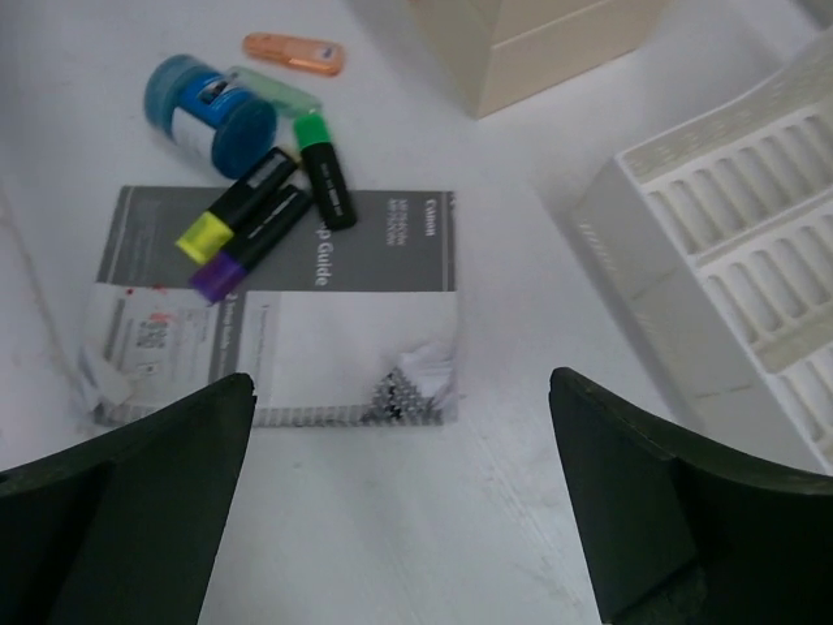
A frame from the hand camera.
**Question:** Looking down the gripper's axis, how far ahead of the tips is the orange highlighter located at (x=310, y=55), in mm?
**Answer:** 357 mm

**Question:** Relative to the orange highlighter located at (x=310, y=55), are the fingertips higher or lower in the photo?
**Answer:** lower

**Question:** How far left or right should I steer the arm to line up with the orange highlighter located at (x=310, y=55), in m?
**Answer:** 0.083 m to the left

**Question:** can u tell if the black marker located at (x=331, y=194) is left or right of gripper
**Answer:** left

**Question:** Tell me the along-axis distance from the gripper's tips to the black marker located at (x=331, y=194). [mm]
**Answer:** 232 mm

